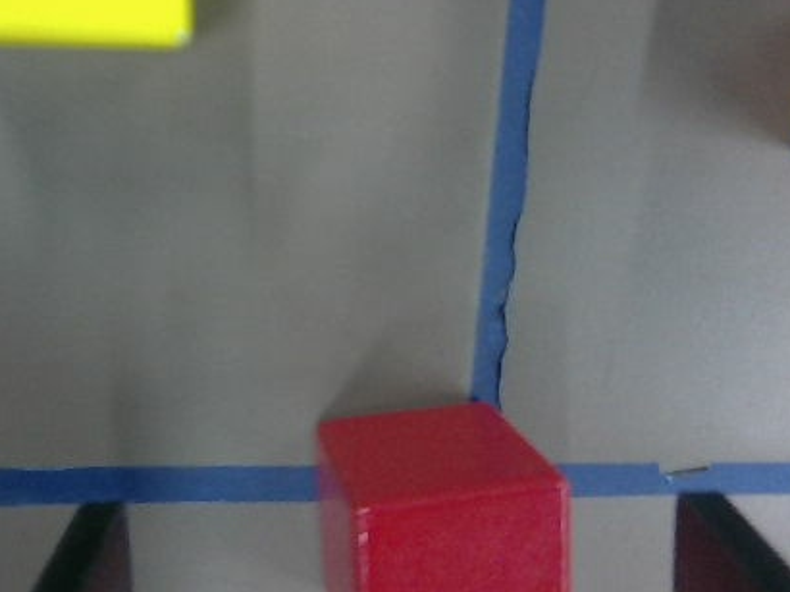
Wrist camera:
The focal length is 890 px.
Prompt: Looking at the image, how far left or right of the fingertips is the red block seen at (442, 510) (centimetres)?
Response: Best guess: 1.2 centimetres right.

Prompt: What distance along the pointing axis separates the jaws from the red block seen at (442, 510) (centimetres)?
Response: About 2.8 centimetres.

